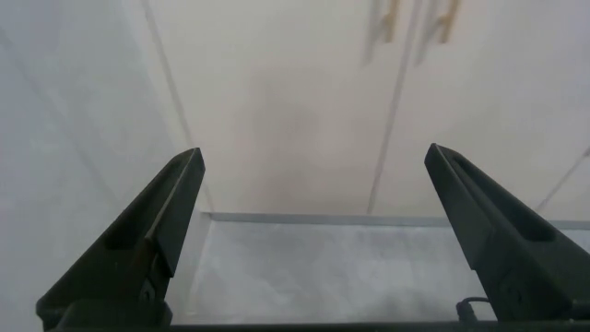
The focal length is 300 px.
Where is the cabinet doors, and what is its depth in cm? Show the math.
Location: (304, 101)
Endpoints: (184, 106), (388, 106)
Size in pixels = 388 - 184 = 204 px
Actual size: about 36.5 cm
Distance from the camera = focal length * actual size / size in pixels = 300 * 36.5 / 204 = 53.7 cm
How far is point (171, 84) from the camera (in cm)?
52.0
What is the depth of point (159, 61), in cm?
49.3
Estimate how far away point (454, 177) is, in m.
0.112
